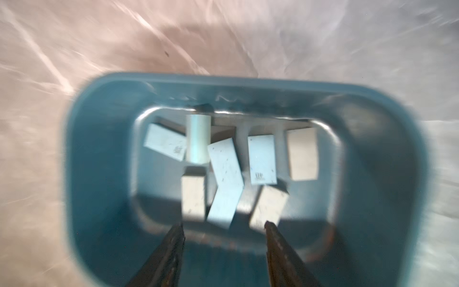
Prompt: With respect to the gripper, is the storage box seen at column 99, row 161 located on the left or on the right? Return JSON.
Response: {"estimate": "left"}

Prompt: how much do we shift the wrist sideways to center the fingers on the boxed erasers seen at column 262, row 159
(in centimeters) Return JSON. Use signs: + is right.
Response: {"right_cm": 3.5}

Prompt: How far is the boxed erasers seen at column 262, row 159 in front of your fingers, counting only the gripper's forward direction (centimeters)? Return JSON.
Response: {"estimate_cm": 6.9}

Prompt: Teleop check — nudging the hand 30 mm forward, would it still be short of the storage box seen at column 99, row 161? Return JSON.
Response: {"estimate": true}

